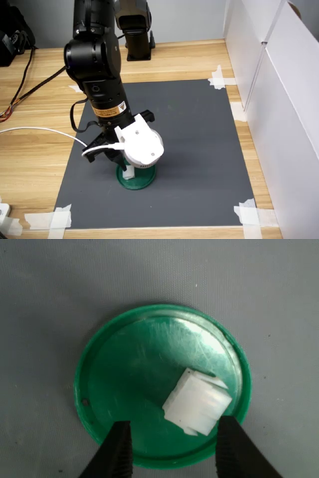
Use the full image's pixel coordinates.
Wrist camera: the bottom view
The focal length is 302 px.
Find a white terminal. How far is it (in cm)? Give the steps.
Pixel: (198, 402)
Edge pixels: (179, 426), (214, 376)
Size in the image = sqrt((214 - 179)^2 + (426 - 376)^2) = 61 px
Actual size ≈ 3.2 cm
Distance from the camera = focal length * actual size / size in the image = 302 * 3.2 / 61 = 15.8 cm
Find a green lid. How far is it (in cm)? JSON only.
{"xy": [150, 368], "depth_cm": 15.3}
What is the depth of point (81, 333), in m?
0.149
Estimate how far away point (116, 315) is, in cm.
14.7
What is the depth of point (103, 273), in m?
0.140
